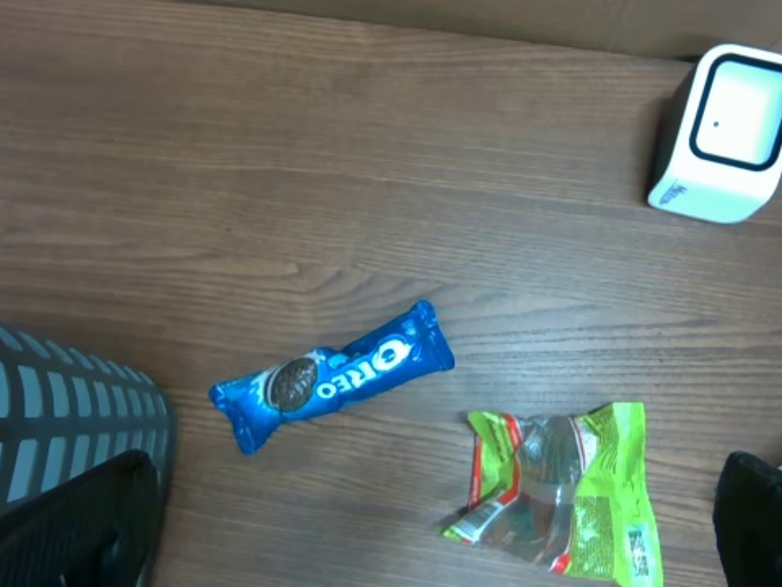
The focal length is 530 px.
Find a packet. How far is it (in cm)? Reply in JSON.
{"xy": [559, 511], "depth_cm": 38.6}
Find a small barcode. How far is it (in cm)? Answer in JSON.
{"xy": [483, 514], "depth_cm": 40.1}
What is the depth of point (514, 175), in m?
0.491
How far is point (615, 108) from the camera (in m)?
0.505
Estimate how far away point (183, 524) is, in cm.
43.1
